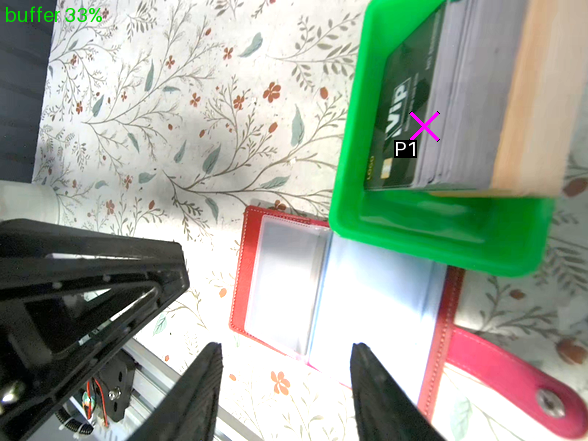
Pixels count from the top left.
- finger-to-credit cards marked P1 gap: 11.6 cm
